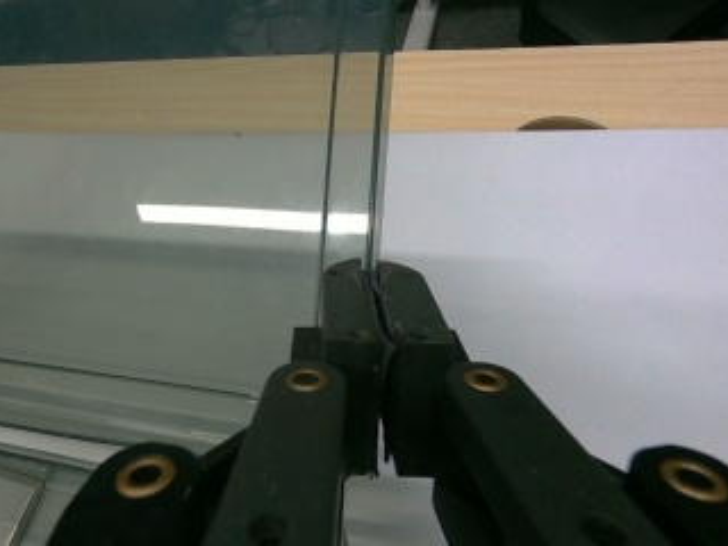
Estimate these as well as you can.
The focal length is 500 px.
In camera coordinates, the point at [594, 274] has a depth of 6.5 inches.
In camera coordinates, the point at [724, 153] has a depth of 7.3 inches.
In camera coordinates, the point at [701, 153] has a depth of 7.4 inches.
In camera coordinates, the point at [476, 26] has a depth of 55.9 inches.
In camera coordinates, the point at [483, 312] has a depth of 6.4 inches.
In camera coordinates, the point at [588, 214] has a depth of 7.0 inches.
